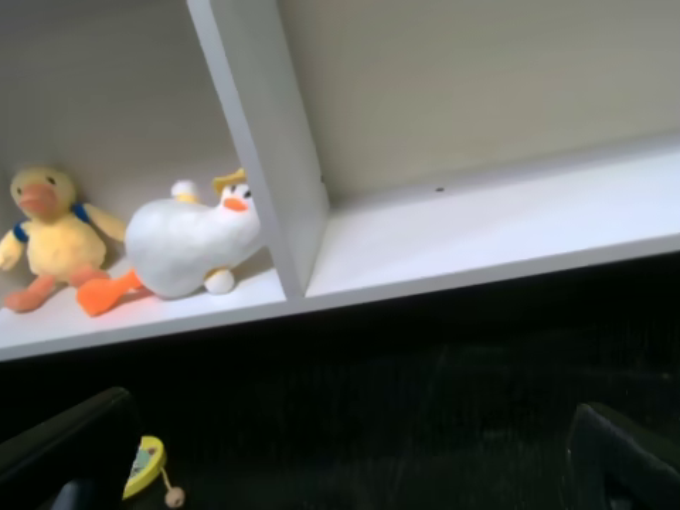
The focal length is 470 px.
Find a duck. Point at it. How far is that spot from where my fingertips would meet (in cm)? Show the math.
Where the fingertips would meet: pixel (360, 401), depth ≈ 9.9 cm
Duck: pixel (60, 241), depth ≈ 42.1 cm
Ahead = object depth - fingertip depth = 42.1 - 9.9 = 32.2 cm
Right of the fingertips ≈ -27.3 cm
Down from the fingertips ≈ -4.7 cm
Straight-line distance = √(ahead² + right² + down²) = √(32.2² + (-27.3)² + (-4.7)²) = 42.5 cm
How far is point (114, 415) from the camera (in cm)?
8.6
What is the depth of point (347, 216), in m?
0.44
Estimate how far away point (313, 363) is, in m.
0.40
